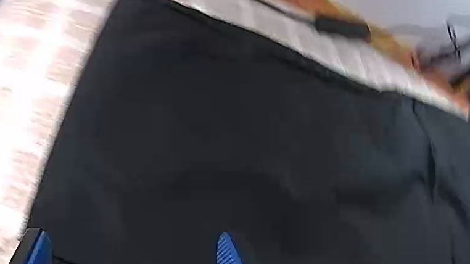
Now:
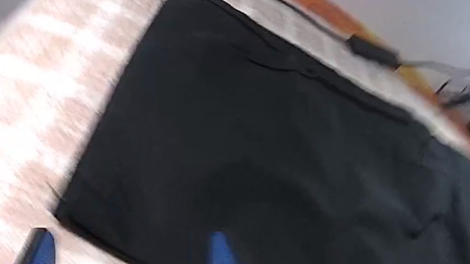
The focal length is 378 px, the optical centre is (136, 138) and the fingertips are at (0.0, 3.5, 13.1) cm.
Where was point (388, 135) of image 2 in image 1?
[364, 109]
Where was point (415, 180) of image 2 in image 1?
[399, 149]
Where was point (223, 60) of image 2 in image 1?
[179, 59]
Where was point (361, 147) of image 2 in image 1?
[336, 125]
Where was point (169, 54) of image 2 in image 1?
[122, 60]
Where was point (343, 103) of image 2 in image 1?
[312, 84]
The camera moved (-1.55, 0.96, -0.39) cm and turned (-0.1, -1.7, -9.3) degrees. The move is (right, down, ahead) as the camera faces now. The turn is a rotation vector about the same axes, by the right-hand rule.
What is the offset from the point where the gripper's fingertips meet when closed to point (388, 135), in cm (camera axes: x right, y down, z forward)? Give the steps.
Match in image 1: (364, 109)
Lens distortion: too large to triangulate
Depth by eye ≈ 25.6 cm
Right of the camera ≈ 20.3 cm
Down from the camera ≈ -0.3 cm
Offset = (right, down, depth) - fingertips = (20.3, -0.3, 25.6) - (0.0, 3.5, 13.1) = (20.3, -3.8, 12.5) cm
Is that point where the fingertips would close? no
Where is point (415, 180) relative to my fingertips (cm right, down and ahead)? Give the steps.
Match in image 1: (399, 149)
Lens distortion: too large to triangulate
Depth by eye ≈ 24.1 cm
Right of the camera ≈ 22.4 cm
Down from the camera ≈ 3.4 cm
Offset = (right, down, depth) - fingertips = (22.4, 3.4, 24.1) - (0.0, 3.5, 13.1) = (22.4, -0.1, 11.0) cm
Is that point where the fingertips would close? no
